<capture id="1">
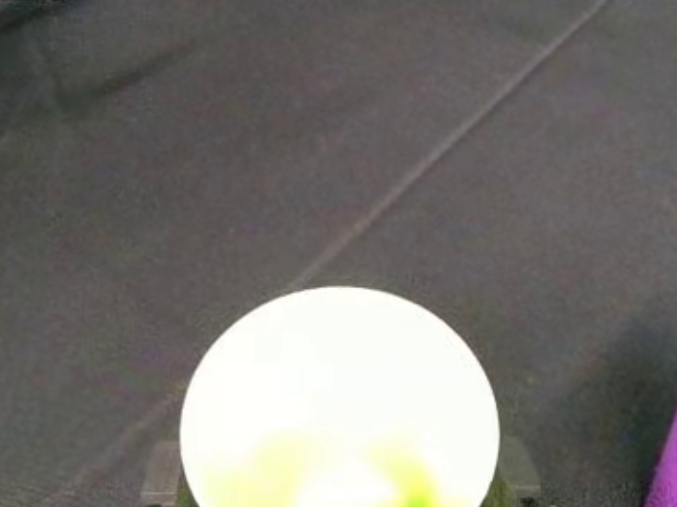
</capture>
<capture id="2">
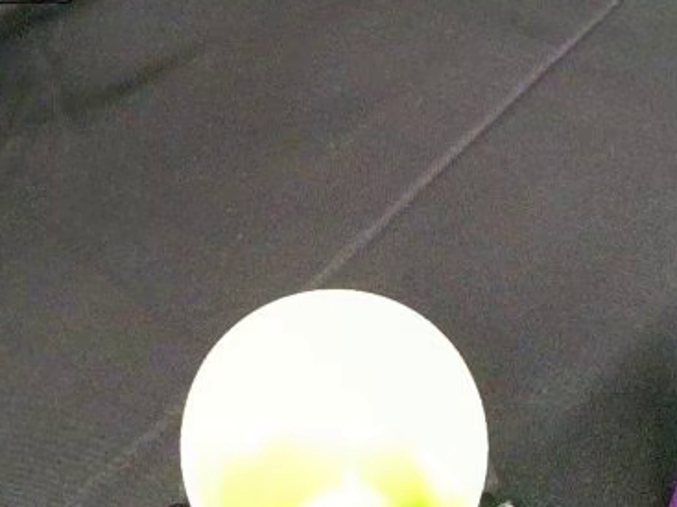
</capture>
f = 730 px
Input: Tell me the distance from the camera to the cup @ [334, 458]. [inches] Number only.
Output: 7.2
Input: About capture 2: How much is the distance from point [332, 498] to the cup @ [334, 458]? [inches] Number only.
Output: 0.4
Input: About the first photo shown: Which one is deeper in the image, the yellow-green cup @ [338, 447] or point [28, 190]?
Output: point [28, 190]
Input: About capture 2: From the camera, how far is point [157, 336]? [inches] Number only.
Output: 10.3
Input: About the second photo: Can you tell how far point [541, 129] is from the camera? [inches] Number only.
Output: 12.5
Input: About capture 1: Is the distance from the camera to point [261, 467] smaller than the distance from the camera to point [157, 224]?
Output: yes
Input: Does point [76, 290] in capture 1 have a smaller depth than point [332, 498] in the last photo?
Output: no
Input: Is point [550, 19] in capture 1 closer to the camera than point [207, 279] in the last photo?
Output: no
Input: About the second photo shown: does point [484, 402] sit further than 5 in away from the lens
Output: yes
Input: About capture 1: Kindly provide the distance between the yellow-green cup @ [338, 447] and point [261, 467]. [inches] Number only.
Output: 0.8
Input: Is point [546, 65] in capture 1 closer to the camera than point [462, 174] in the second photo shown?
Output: no
